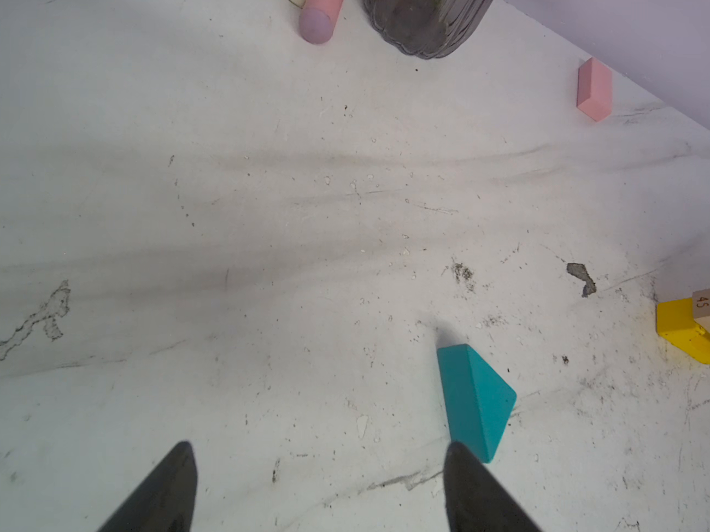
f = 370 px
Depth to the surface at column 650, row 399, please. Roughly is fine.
approximately 0.31 m
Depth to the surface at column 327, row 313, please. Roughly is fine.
approximately 0.22 m
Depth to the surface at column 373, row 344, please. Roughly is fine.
approximately 0.23 m
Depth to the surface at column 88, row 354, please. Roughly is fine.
approximately 0.16 m
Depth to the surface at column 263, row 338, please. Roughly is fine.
approximately 0.20 m
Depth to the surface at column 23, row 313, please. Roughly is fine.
approximately 0.16 m
